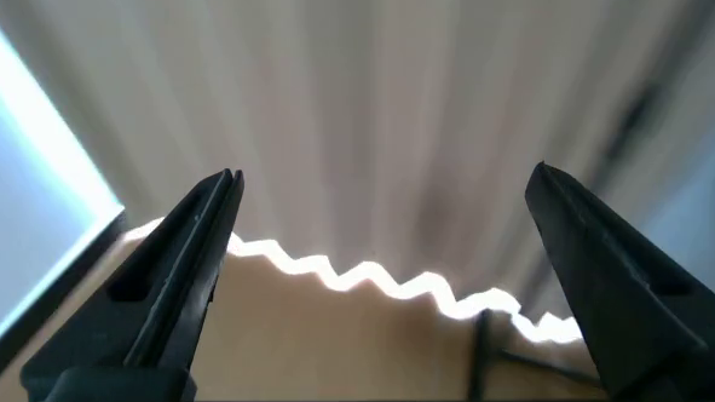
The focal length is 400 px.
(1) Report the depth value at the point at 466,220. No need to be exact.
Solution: about 0.94 m
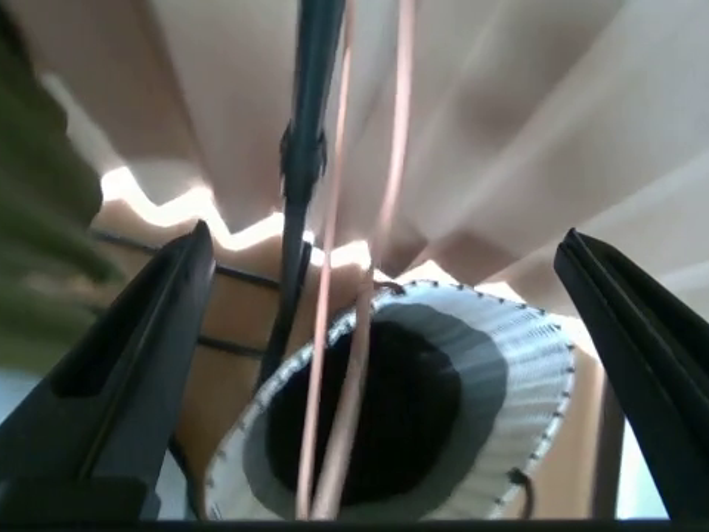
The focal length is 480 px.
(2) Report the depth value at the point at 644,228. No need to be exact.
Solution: about 0.68 m
